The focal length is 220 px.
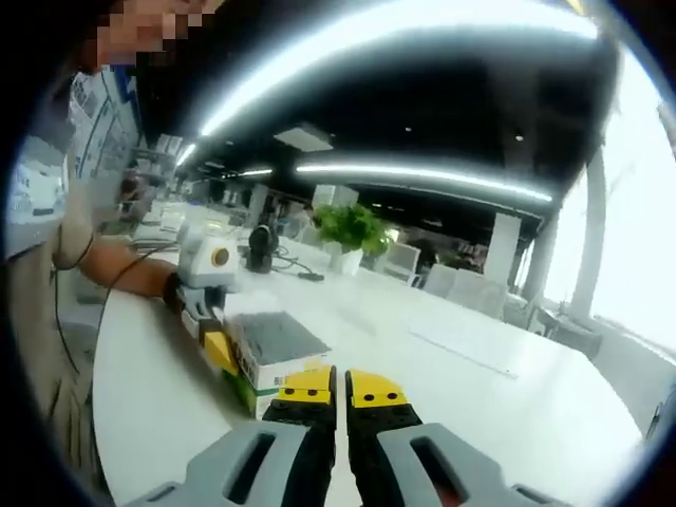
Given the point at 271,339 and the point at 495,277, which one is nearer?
the point at 271,339

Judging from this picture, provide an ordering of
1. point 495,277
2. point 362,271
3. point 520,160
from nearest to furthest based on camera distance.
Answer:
point 362,271 < point 520,160 < point 495,277

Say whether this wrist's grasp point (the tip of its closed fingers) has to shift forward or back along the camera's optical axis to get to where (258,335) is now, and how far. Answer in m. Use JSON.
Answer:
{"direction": "forward", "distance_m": 0.055}

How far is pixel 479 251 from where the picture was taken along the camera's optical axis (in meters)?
4.280

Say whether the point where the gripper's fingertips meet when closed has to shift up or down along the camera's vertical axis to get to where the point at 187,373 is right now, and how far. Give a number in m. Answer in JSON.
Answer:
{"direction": "down", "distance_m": 0.065}

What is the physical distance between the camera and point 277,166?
4835mm

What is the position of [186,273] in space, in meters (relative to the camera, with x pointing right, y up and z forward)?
(-0.197, -0.015, 0.219)

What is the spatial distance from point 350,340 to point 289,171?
5.282 meters

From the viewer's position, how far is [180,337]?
218 mm

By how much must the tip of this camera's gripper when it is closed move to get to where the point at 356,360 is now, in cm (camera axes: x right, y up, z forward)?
(0.0, -9.9, 19.2)

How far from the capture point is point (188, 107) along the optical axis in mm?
2533

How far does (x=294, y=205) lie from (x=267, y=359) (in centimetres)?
522.6

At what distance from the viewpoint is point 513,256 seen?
3.808m

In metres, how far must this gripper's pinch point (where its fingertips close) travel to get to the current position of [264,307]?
0.148

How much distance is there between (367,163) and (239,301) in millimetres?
4435

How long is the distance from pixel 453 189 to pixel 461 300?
361.3 centimetres

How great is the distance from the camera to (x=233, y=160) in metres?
4.535

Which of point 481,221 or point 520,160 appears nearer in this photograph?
point 520,160

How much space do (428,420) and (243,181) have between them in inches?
222.82

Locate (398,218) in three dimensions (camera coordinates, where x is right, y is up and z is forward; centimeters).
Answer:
(114.3, 97.6, 502.1)

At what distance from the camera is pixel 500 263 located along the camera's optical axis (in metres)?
3.939

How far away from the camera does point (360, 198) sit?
17.612 feet

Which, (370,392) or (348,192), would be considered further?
(348,192)

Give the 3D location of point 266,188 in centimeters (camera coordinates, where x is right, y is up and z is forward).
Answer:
(-197.6, 172.3, 491.8)

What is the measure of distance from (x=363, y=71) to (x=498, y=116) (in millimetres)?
1640

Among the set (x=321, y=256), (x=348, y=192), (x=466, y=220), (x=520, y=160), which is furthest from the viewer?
(x=348, y=192)

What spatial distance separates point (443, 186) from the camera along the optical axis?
4012 mm
